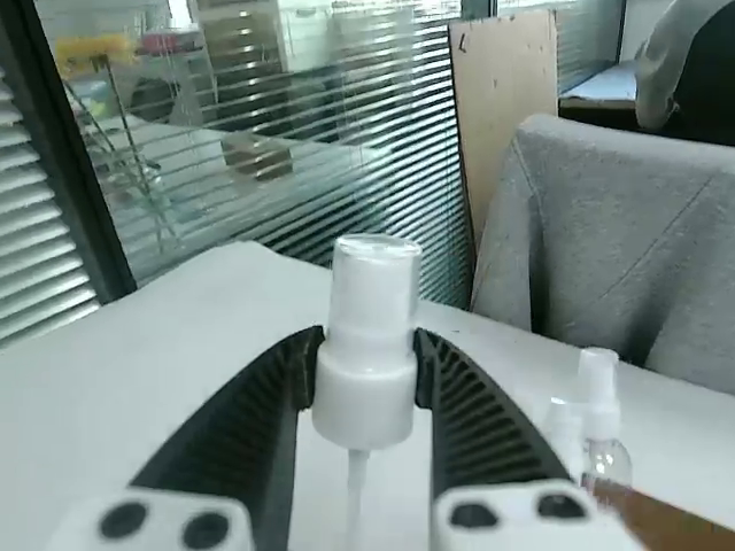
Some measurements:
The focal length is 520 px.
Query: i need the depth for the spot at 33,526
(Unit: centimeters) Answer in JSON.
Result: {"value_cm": 37.1}
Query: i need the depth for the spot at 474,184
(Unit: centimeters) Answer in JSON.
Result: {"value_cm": 100.3}
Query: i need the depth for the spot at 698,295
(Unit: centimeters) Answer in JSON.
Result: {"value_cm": 40.2}
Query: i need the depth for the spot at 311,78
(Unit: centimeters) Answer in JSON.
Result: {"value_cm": 89.9}
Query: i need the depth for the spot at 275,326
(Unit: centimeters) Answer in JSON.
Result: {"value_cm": 57.9}
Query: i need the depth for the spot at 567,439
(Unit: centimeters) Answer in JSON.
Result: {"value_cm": 23.2}
